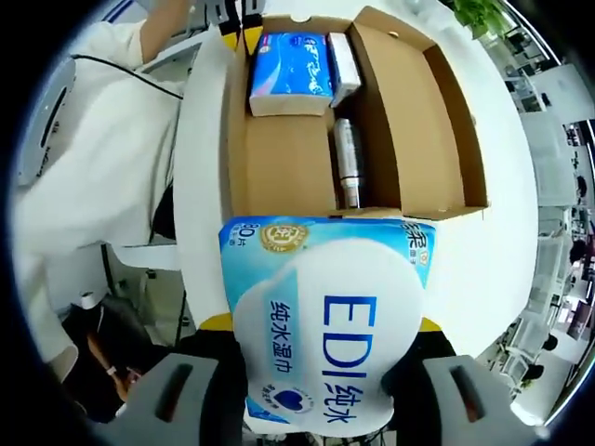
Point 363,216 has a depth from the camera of 16 centimetres.
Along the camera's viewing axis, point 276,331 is 7 centimetres out.
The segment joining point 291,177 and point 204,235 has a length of 14 centimetres.
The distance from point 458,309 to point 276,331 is 44 centimetres.
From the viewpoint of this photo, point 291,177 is 24 centimetres away.
